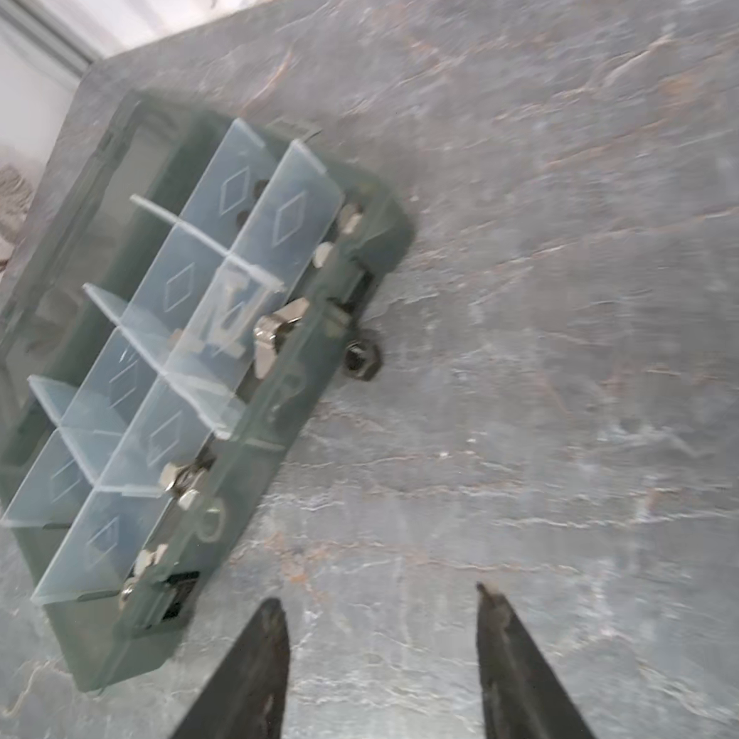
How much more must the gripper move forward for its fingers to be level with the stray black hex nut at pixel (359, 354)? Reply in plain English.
Projected onto the approach axis, the distance from the fingertips to the stray black hex nut at pixel (359, 354) comes to 0.183 m.

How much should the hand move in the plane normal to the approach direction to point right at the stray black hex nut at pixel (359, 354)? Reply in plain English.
The in-plane displacement from the gripper axis to the stray black hex nut at pixel (359, 354) amounts to 0.008 m to the left and 0.038 m down.

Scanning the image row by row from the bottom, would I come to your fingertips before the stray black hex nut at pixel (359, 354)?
Yes.

